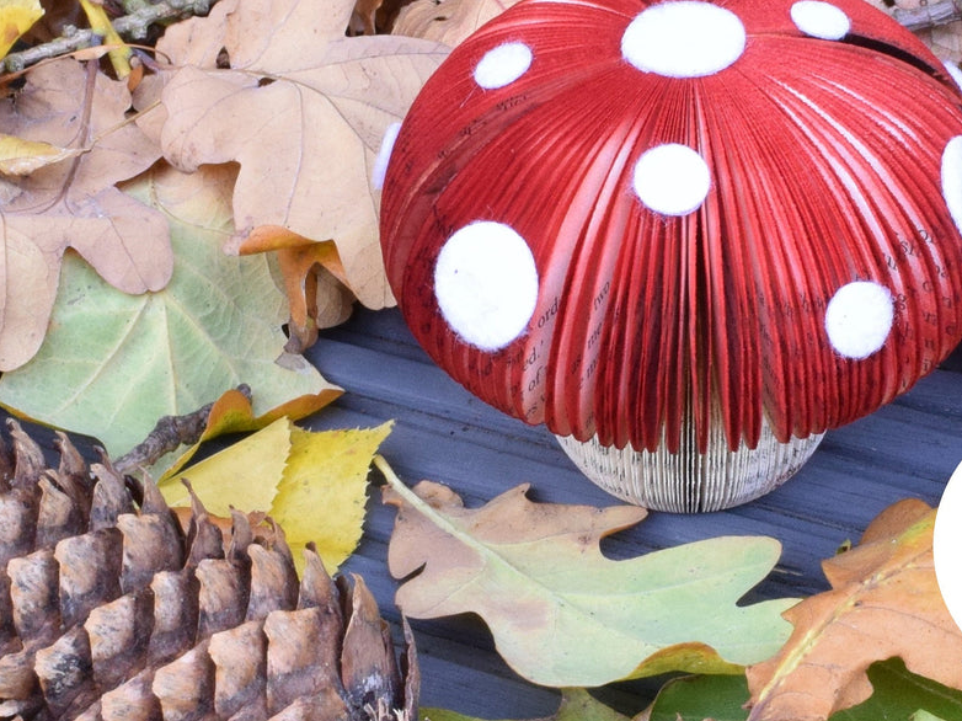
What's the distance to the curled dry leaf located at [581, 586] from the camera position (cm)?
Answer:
40.5
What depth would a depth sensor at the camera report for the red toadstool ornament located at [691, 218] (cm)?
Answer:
35.9
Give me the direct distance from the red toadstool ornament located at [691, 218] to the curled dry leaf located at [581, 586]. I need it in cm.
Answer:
8.0
